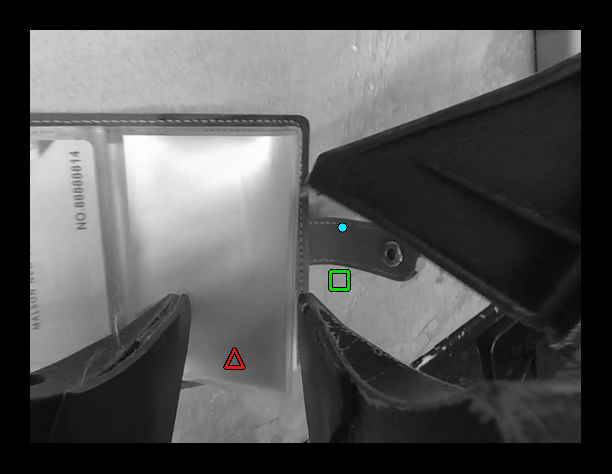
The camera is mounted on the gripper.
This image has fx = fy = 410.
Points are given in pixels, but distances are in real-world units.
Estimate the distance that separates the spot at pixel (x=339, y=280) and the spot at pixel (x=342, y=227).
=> 4.6 centimetres.
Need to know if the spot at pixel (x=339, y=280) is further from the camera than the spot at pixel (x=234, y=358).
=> Yes.
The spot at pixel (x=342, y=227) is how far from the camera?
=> 16.7 centimetres.
